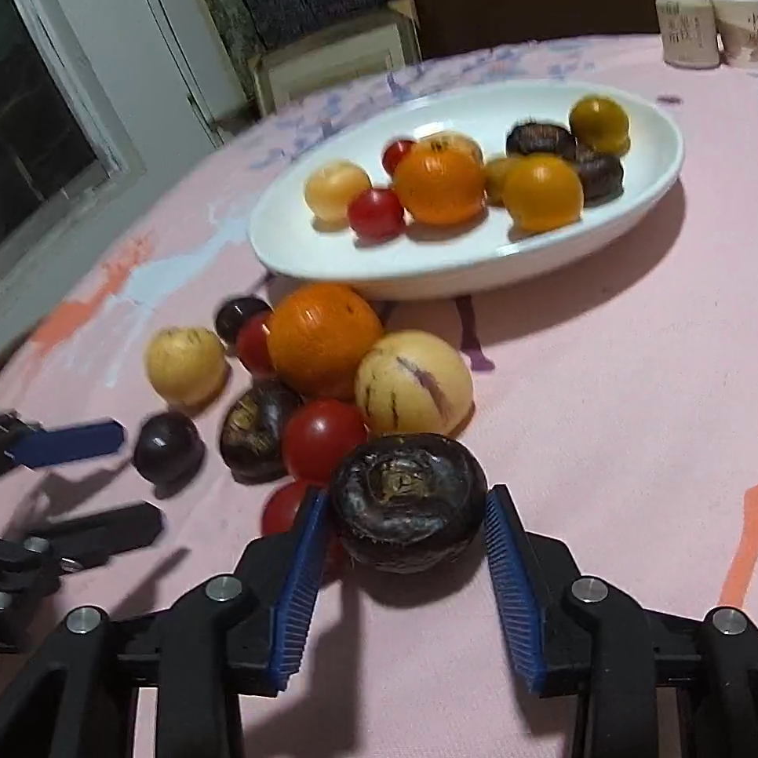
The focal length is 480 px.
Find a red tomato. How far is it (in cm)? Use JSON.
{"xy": [325, 428], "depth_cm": 15.7}
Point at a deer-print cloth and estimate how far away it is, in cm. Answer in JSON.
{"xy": [639, 420], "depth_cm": 14.6}
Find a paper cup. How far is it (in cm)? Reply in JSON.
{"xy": [743, 30], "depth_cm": 31.1}
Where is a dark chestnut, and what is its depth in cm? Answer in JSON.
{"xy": [407, 498], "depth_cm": 11.6}
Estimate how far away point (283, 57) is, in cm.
135.6
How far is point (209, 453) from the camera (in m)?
0.20
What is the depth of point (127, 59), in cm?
108.0
